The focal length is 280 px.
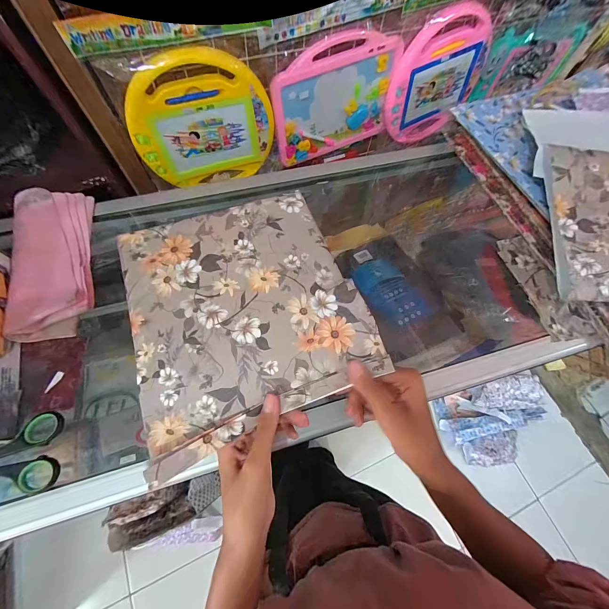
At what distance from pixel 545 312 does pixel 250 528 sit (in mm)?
426

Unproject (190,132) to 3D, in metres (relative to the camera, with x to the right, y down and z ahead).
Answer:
(-0.229, -0.345, 0.566)

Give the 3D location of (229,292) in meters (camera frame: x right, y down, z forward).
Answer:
(-0.075, -0.012, 0.282)

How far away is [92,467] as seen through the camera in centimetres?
41.9

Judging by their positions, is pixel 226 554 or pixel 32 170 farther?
pixel 32 170

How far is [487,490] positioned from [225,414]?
1.504m

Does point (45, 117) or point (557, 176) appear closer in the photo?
point (557, 176)

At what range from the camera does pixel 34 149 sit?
60.9 cm

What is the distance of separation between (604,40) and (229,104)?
154.5cm

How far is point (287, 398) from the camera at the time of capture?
258 millimetres

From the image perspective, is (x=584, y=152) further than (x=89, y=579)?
No

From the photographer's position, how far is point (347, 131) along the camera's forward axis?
2.340 feet

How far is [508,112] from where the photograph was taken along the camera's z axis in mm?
479

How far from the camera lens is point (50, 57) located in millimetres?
432

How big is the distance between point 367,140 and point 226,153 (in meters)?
0.399

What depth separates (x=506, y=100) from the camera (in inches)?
19.30

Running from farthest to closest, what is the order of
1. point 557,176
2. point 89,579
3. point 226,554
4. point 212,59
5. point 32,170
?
1. point 89,579
2. point 32,170
3. point 212,59
4. point 557,176
5. point 226,554

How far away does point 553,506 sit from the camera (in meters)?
1.337

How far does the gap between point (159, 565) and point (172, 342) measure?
1.260 metres

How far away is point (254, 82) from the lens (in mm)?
532

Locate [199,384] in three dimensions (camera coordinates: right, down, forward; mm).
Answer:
(-93, 71, 249)

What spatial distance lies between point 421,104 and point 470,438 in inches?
48.79

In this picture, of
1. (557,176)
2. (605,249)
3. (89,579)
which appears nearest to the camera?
(605,249)
